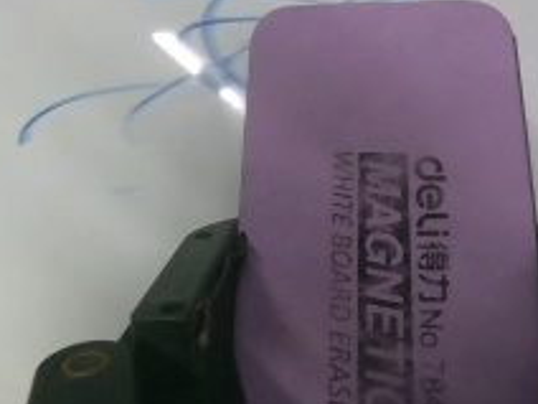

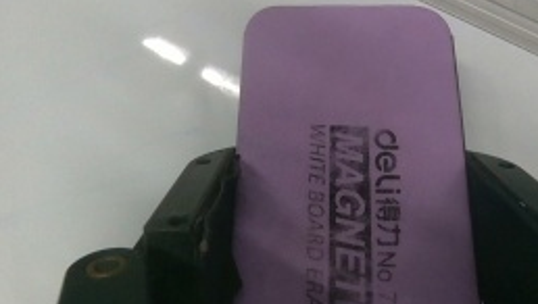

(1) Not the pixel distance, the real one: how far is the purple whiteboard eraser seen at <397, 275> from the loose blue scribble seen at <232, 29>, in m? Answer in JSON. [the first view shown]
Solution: {"answer_m": 0.088}
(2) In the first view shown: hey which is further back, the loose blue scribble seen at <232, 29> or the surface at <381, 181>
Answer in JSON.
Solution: {"answer": "loose blue scribble seen at <232, 29>"}
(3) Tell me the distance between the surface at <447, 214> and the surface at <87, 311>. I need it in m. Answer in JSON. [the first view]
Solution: {"answer_m": 0.077}
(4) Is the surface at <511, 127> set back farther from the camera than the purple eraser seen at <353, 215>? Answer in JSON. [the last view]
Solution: {"answer": true}
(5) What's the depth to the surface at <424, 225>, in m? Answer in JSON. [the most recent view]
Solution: {"answer_m": 0.078}
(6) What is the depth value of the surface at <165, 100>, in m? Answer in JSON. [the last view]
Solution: {"answer_m": 0.137}
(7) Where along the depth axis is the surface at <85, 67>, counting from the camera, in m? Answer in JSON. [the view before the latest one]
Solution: {"answer_m": 0.138}
